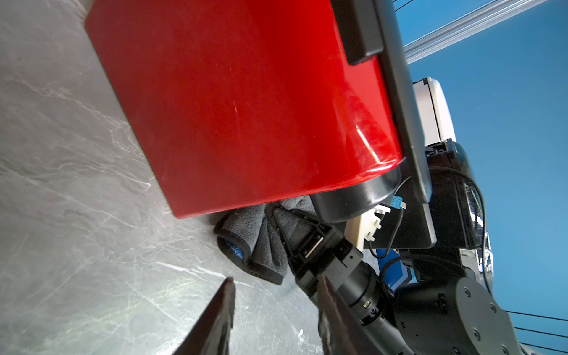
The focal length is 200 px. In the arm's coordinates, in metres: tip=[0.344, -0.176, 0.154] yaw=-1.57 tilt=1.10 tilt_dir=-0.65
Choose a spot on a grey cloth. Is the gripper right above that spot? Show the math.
Grey cloth: pixel (249, 242)
Where the gripper would land: (159, 267)
Offset right in the picture ≈ 0.071 m
Offset up in the picture ≈ 0.020 m
Picture right, in the arm's axes = (cos(yaw), sin(yaw)) = (cos(-1.57), sin(-1.57)) = (0.001, -1.000)
Picture up, in the arm's axes = (-sin(yaw), cos(yaw)) = (1.000, 0.001)
Move = offset right × picture right + offset up × picture up = 0.071 × (0.001, -1.000) + 0.020 × (1.000, 0.001) = (0.020, -0.071) m
Goal = tip + move = (0.344, -0.176) + (0.020, -0.071) = (0.364, -0.247) m
Distance to move = √(0.020² + (-0.071)²) = 0.074 m
Lined up (within 0.02 m)? 0.074 ≥ 0.02, so no
